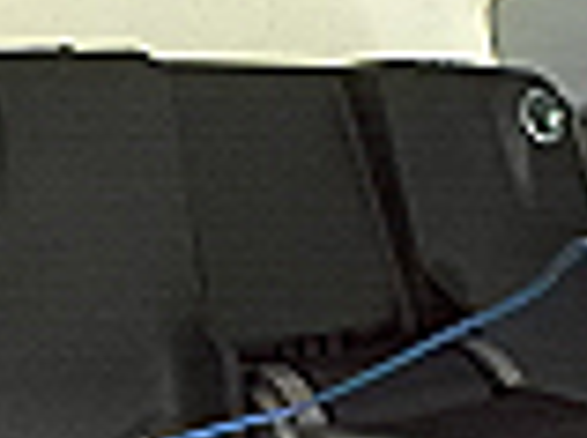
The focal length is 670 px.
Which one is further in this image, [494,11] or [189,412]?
[494,11]

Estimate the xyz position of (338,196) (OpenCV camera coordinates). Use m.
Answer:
(0.037, -0.019, 0.579)

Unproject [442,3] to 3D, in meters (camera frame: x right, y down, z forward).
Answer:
(0.220, -0.324, 1.015)

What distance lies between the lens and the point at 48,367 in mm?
418

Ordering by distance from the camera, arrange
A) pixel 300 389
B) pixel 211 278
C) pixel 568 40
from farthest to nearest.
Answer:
pixel 568 40, pixel 211 278, pixel 300 389

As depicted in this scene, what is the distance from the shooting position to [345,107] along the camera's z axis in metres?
0.61

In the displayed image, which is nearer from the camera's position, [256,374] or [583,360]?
[256,374]

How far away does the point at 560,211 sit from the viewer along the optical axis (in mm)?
649

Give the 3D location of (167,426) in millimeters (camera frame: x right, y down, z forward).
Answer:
(-81, 132, 431)

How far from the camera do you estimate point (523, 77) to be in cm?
66.8

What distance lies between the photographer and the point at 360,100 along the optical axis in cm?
60.2

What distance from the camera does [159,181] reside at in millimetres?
471

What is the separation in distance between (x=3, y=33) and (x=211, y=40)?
24.9 centimetres

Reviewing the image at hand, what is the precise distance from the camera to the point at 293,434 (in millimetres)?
381

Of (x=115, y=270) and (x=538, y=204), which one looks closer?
(x=115, y=270)

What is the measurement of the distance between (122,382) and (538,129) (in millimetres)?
448

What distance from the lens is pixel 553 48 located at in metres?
0.98

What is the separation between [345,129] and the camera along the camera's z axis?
0.61 meters

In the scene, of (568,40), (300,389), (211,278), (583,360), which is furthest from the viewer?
(568,40)

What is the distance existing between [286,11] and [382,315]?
48.9 centimetres

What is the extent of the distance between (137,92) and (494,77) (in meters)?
0.35

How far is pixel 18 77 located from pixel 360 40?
58.5 centimetres

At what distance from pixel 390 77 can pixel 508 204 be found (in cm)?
15.6
